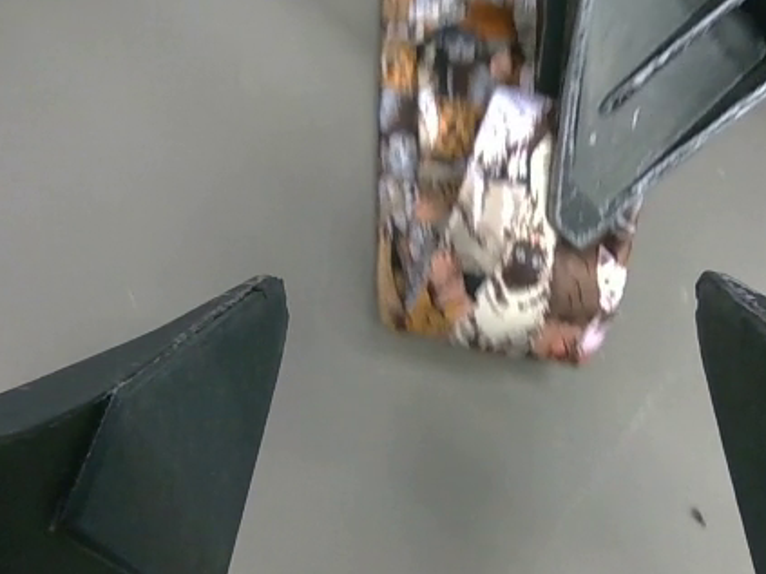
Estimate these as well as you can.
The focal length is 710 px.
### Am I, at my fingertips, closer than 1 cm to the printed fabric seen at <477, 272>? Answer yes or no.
No

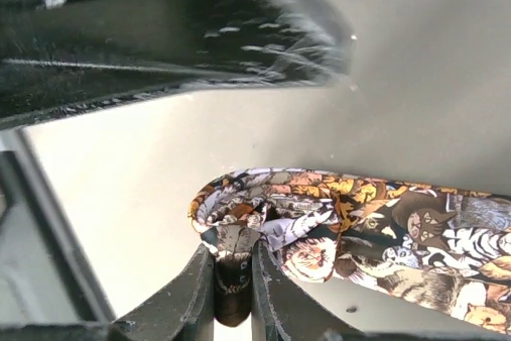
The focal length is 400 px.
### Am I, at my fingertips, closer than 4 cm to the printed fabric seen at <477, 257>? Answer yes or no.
No

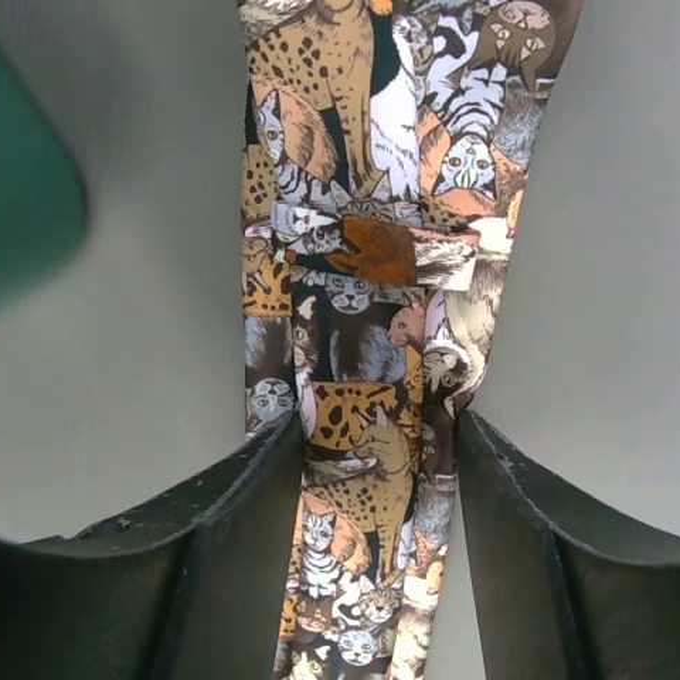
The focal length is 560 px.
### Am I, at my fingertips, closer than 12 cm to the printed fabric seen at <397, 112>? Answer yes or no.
Yes

